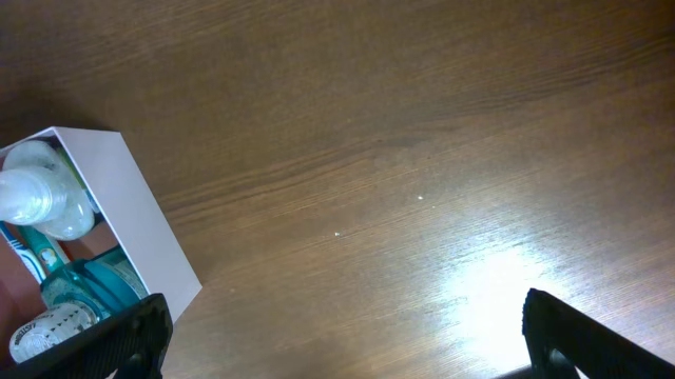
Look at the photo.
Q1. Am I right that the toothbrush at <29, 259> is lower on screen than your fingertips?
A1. no

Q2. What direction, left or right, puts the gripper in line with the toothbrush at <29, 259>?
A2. left

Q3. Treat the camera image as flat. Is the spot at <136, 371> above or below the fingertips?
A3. below

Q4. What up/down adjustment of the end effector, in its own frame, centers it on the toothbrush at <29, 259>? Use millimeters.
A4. down 138

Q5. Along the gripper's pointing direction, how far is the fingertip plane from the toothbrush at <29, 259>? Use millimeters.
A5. 210

